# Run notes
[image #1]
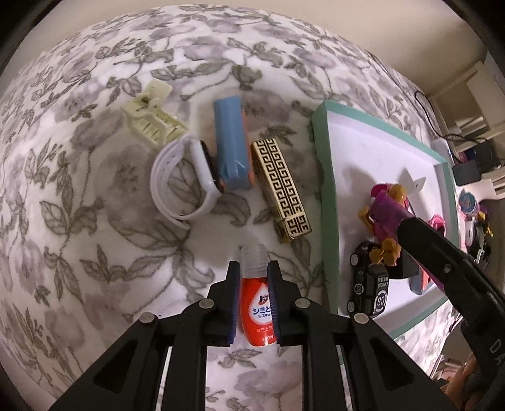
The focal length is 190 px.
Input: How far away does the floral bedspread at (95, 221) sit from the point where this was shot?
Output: The floral bedspread at (95, 221) sits about 11.8 cm away.
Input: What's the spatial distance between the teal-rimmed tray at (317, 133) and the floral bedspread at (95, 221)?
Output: ~20.3 cm
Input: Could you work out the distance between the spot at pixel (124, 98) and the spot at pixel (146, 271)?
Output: That's roughly 16.5 cm.
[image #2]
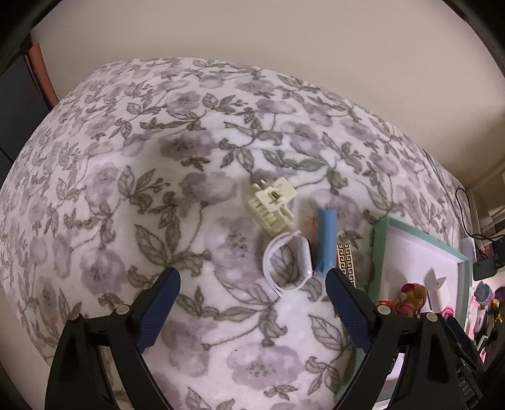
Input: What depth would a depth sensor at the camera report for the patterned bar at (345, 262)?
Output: About 18.3 cm from the camera.
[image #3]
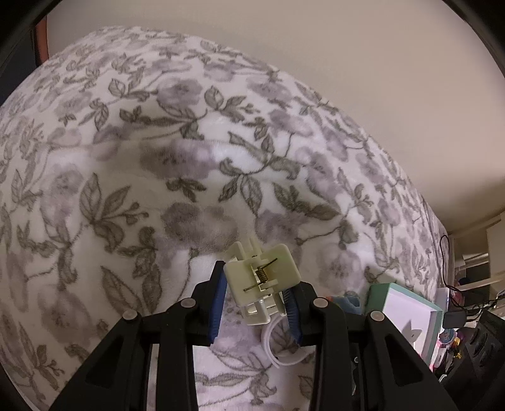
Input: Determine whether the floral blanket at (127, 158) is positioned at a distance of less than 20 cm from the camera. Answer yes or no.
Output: yes
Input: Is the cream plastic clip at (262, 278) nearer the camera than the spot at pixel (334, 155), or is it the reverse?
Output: The cream plastic clip at (262, 278), I think.
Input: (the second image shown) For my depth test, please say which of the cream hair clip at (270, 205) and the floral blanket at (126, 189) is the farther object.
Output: The more distant is the floral blanket.
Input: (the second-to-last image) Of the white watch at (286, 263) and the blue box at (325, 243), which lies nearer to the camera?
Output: It looks like the blue box is nearer.
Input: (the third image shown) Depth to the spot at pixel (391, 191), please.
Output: About 27.9 cm.
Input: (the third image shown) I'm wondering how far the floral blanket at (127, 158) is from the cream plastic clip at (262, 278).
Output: It's about 15.8 cm.
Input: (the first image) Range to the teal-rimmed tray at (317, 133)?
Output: About 15.4 cm.
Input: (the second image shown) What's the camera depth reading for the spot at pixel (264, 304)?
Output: 17.5 cm, roughly.
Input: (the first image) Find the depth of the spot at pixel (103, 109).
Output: The camera is 12.9 cm from the spot at pixel (103, 109).
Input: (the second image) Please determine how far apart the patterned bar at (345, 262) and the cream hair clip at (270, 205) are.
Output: Roughly 10.2 cm in a straight line.
